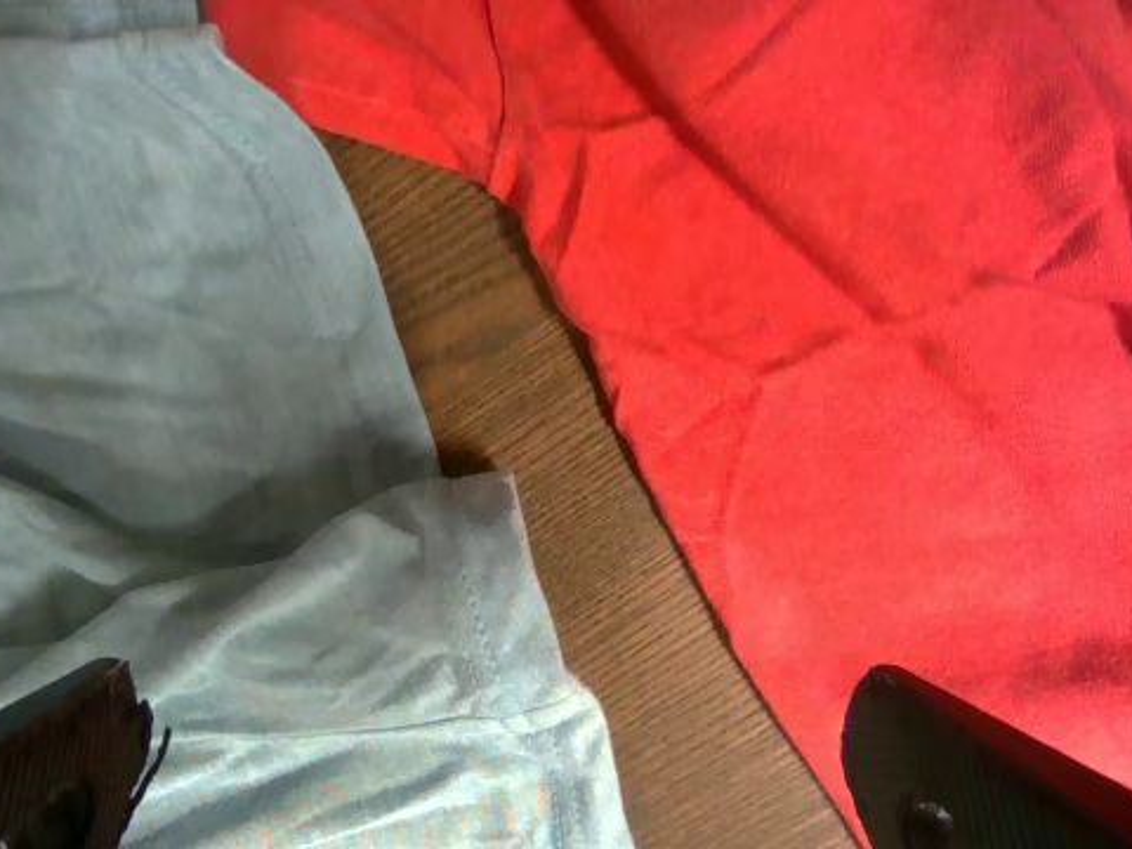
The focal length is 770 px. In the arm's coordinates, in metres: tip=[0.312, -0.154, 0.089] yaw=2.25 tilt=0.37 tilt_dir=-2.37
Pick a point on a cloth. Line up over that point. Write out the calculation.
Cloth: pixel (885, 208)
Going straight down, the gripper lands at: (508, 544)
Gap right in the picture ≈ 0.085 m
Gap up in the picture ≈ 0.079 m
Picture right, in the arm's axes = (cos(yaw), sin(yaw)) = (cos(2.25), sin(2.25)) = (-0.628, 0.778)
Picture up, in the arm's axes = (-sin(yaw), cos(yaw)) = (-0.778, -0.628)
Move = gap right × picture right + gap up × picture up = 0.085 × (-0.628, 0.778) + 0.079 × (-0.778, -0.628) = (-0.115, 0.017) m
Target = tip + move = (0.312, -0.154) + (-0.115, 0.017) = (0.197, -0.137) m
Length of the move = √((-0.115)² + 0.017²) = 0.116 m
Lined up before the move (within 0.02 m)? 0.116 ≥ 0.02, so no
